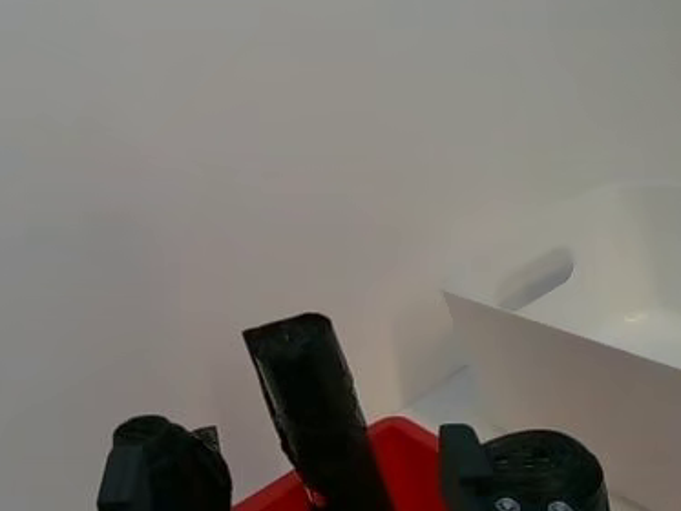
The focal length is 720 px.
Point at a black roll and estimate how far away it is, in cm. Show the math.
Pixel: (298, 356)
Opposite edges: (297, 468), (370, 444)
Apparent span = sqrt((370 - 297)^2 + (468 - 444)^2) = 77 px
True span ≈ 4.1 cm
Distance = focal length * true span / apparent span = 720 * 4.1 / 77 = 38.3 cm
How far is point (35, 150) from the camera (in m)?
0.42
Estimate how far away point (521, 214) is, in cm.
59.9
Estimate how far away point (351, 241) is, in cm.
52.8
